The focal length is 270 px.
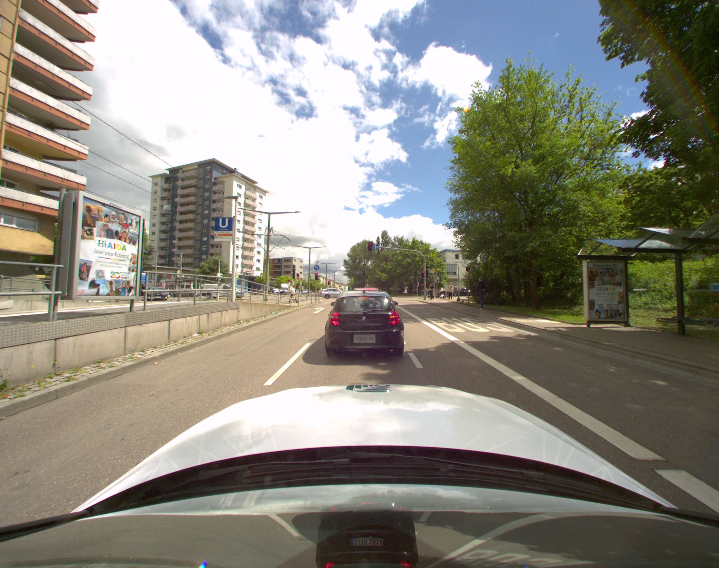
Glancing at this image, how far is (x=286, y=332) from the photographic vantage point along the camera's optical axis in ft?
29.2

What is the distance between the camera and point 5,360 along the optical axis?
3645 millimetres

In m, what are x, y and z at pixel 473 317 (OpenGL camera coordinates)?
(5.06, -1.64, -12.54)

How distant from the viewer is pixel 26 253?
21369mm

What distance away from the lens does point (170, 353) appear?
5.90 metres

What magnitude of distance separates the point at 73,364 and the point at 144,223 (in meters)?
3.03

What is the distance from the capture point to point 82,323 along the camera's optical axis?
466 centimetres

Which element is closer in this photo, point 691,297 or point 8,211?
point 691,297

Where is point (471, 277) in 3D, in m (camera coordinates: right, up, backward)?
(8.91, 0.40, -22.47)

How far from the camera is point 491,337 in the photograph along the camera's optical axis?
771 cm

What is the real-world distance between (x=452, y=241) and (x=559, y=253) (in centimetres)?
923

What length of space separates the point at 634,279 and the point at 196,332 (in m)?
20.2

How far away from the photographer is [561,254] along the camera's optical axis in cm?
1537

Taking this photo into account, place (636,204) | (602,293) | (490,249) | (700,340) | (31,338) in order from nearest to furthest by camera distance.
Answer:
1. (31,338)
2. (700,340)
3. (602,293)
4. (490,249)
5. (636,204)

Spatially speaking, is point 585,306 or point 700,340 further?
point 585,306

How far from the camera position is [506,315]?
1258cm

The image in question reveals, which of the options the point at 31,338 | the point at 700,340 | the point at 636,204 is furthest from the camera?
the point at 636,204

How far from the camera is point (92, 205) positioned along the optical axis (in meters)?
4.84

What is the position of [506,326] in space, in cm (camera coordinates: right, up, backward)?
(527, -161, -999)

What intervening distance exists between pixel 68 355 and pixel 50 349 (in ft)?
1.01

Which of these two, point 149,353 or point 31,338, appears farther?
point 149,353

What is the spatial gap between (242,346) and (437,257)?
58379 mm

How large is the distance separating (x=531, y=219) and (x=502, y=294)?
21.9 ft
